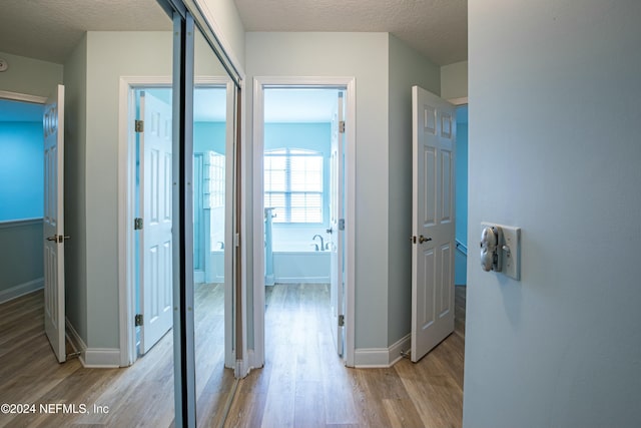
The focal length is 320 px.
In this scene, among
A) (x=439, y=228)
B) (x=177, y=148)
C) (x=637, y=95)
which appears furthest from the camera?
(x=439, y=228)

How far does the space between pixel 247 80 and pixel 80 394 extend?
208 cm

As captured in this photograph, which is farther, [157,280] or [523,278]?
[157,280]

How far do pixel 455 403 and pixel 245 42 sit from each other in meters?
2.73

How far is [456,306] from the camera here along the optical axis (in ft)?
12.0

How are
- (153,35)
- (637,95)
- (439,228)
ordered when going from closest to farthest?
(637,95)
(153,35)
(439,228)

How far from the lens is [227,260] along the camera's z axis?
2.00m

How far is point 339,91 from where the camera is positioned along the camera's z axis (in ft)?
7.99

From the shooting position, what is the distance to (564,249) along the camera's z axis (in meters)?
0.52

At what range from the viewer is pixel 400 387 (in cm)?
211

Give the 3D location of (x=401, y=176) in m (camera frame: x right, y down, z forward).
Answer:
(0.61, -0.28, 2.46)

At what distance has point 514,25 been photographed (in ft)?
2.23

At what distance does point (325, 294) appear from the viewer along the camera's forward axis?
414 cm

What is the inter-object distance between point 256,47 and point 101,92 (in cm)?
176

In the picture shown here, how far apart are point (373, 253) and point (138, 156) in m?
1.76

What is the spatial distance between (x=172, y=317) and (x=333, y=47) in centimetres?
205

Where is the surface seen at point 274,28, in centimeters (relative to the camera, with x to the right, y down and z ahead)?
(-32, -129, 226)

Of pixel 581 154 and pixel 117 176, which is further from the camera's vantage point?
pixel 117 176

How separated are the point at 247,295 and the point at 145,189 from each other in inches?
57.5

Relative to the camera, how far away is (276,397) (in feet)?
6.57

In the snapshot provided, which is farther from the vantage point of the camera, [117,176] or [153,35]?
[153,35]

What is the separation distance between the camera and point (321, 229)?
566cm

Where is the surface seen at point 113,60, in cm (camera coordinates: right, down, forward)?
(-54, -40, 85)
